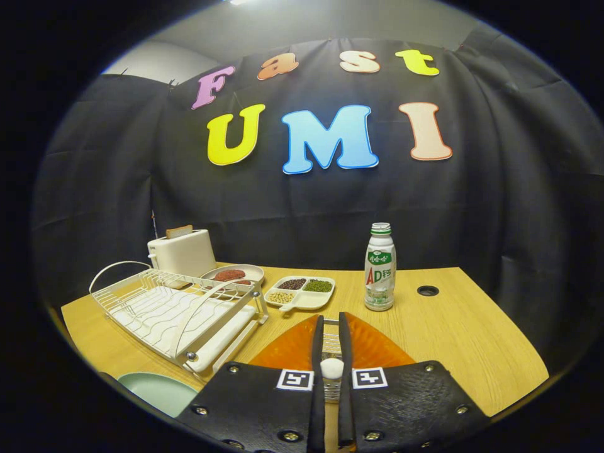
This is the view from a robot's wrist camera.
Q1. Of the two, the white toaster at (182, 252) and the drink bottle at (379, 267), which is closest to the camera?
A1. the drink bottle

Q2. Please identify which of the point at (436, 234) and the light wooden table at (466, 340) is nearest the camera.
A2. the light wooden table at (466, 340)

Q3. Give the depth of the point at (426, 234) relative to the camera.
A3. roughly 61.9 cm

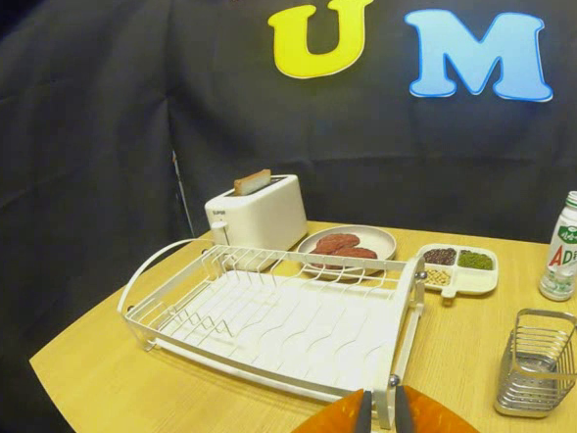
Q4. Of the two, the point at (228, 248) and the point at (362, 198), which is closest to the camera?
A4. the point at (228, 248)

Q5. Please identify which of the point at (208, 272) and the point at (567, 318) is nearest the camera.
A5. the point at (567, 318)

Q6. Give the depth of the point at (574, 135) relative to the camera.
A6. roughly 51.4 cm

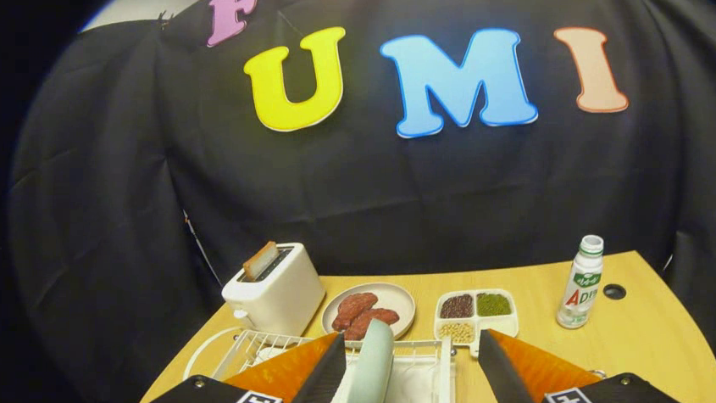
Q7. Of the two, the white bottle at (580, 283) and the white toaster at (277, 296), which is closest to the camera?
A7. the white bottle

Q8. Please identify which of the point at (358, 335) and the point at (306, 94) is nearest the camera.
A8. the point at (358, 335)

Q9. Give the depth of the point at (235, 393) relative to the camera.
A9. roughly 6.8 cm

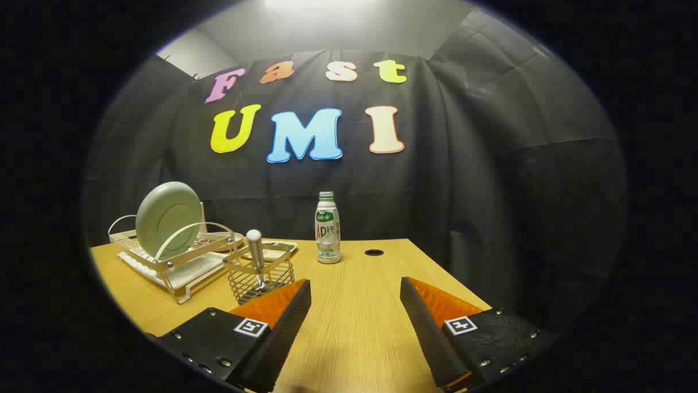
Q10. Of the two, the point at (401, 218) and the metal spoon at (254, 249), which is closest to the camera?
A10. the metal spoon at (254, 249)

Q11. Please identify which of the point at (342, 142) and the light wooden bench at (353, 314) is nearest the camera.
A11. the light wooden bench at (353, 314)

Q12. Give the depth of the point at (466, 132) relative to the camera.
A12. roughly 64.8 cm

